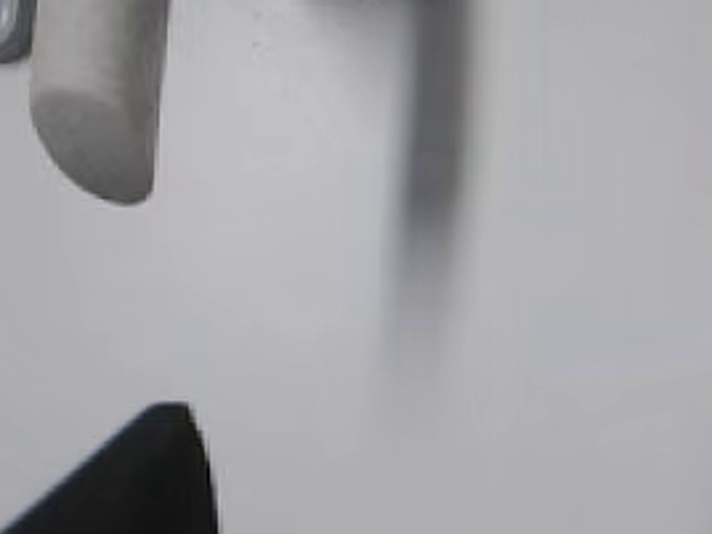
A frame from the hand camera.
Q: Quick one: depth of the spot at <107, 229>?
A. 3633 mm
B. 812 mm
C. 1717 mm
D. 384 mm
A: D
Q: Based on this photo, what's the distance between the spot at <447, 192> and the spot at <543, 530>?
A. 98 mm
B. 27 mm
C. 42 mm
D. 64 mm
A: A
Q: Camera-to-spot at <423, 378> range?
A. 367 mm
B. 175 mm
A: A
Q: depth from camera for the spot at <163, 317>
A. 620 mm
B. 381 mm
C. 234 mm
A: B
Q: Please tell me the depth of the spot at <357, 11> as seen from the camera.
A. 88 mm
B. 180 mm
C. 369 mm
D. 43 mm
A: C
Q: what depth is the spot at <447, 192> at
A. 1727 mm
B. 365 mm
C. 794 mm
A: B
